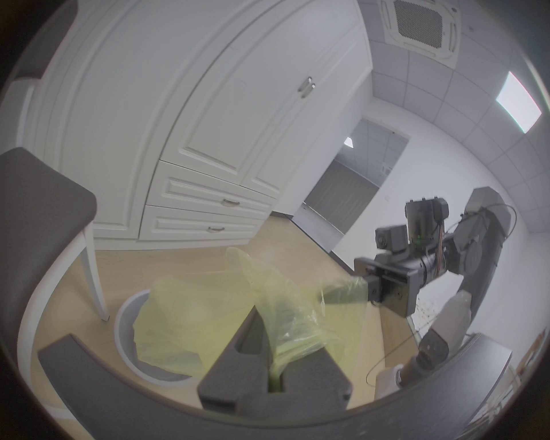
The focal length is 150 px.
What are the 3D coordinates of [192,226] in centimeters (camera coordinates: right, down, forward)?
(-41.2, 3.0, 68.9)

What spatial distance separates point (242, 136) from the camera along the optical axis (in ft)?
1.857

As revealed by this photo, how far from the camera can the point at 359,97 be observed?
1.693 m

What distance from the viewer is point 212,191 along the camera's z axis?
64.4 centimetres

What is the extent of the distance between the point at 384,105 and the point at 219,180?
3.077 metres

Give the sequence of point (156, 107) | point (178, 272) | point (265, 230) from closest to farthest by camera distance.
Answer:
point (156, 107), point (178, 272), point (265, 230)

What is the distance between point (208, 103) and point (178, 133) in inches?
5.49

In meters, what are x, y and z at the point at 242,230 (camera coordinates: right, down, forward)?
(-0.225, 0.065, 1.014)

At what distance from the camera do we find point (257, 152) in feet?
2.218

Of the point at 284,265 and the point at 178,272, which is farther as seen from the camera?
the point at 284,265

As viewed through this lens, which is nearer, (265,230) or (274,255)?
(274,255)

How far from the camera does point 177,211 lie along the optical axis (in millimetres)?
574

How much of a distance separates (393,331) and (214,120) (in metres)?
1.989

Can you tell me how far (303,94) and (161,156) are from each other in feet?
2.258

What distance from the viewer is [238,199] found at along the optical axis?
31.33 inches

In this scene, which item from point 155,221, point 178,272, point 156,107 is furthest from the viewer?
point 178,272

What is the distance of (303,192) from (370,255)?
147.2cm

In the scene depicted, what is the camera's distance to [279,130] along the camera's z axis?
66.5cm

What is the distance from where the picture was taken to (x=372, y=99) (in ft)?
6.291

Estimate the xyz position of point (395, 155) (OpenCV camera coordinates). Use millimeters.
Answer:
(3064, -1662, 2942)

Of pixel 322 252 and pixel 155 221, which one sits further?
pixel 322 252

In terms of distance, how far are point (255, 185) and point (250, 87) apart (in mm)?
490

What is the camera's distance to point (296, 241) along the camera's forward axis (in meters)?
1.998
